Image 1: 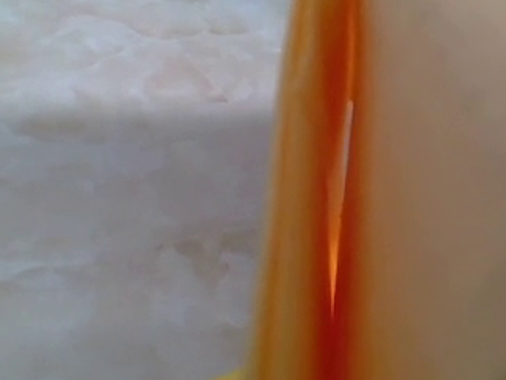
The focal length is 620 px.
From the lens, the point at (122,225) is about 23 cm away.
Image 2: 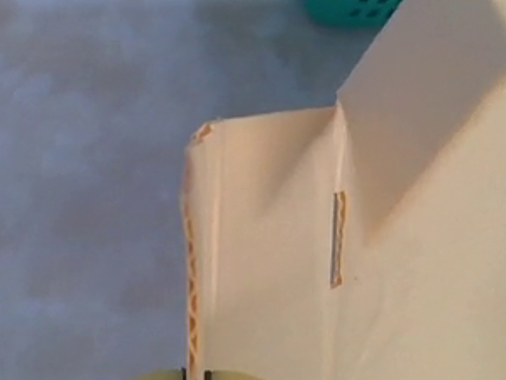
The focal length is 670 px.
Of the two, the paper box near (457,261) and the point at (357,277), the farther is the paper box near (457,261).
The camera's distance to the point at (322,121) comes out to 13 cm.
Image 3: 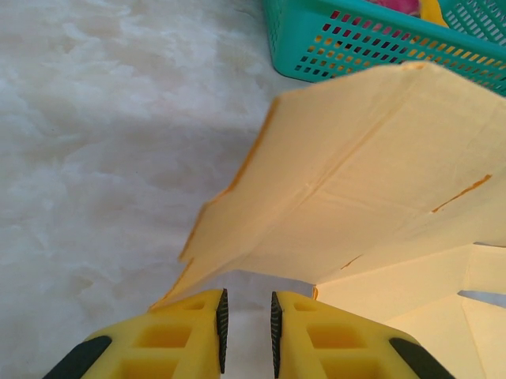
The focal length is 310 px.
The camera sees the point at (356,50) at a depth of 30 cm.
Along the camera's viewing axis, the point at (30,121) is 22 cm out.
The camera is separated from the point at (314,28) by 27 cm.
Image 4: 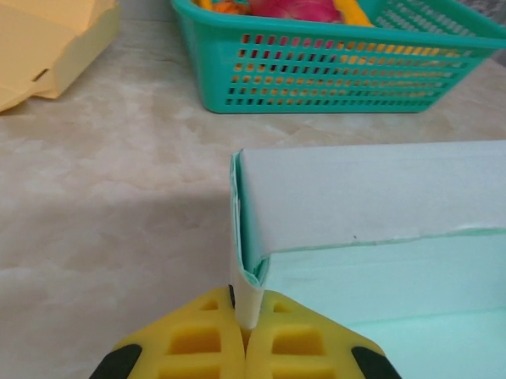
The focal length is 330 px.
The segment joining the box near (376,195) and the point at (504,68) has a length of 69 cm.
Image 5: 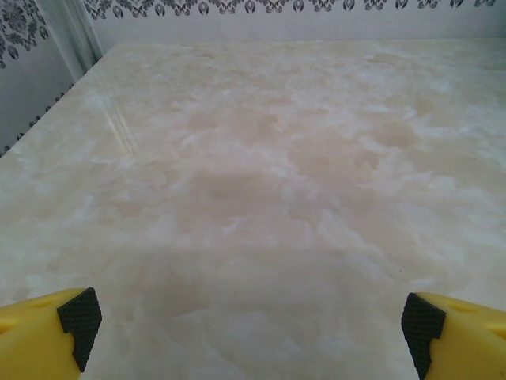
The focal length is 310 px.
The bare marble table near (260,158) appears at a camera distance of 25 cm.
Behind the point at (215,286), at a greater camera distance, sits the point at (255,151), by 8 cm.
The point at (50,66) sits 40 cm from the camera.
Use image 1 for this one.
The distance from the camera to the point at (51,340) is 21 cm.
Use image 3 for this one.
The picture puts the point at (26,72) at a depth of 24 cm.
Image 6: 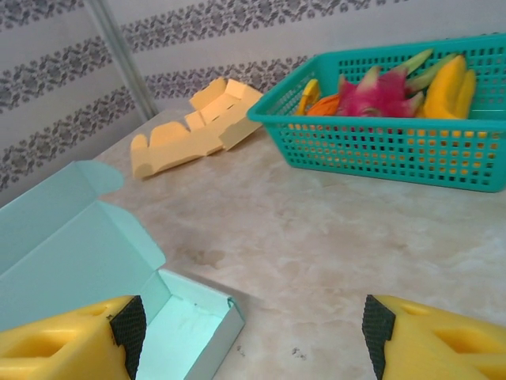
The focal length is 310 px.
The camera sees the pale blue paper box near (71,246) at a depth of 26 cm.
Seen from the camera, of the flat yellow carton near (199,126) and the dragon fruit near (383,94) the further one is the flat yellow carton.
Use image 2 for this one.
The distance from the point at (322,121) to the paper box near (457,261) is 8 cm.
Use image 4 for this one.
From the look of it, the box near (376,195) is 8 cm from the camera.
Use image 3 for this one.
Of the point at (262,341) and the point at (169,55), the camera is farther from the point at (169,55).
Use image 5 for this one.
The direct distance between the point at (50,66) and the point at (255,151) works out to 33 cm.
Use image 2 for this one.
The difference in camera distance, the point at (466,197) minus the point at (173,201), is -11 cm.
